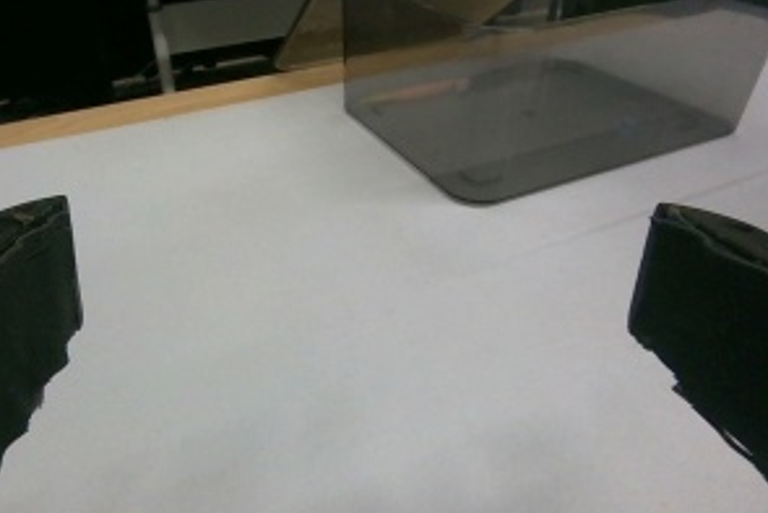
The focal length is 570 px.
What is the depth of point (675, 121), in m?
0.338
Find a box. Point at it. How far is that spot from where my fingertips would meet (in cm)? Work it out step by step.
Where the fingertips would meet: pixel (350, 238), depth ≈ 11.4 cm
Box: pixel (561, 84), depth ≈ 28.4 cm
Forward = object depth - fingertip depth = 28.4 - 11.4 = 17.0 cm
Right of the fingertips ≈ 12.1 cm
Down from the fingertips ≈ -6.6 cm
Straight-line distance = sqrt(forward^2 + right^2 + down^2) = sqrt(17.0^2 + 12.1^2 + (-6.6)^2) = 21.9 cm
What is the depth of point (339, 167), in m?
0.354
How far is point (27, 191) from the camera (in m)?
0.347
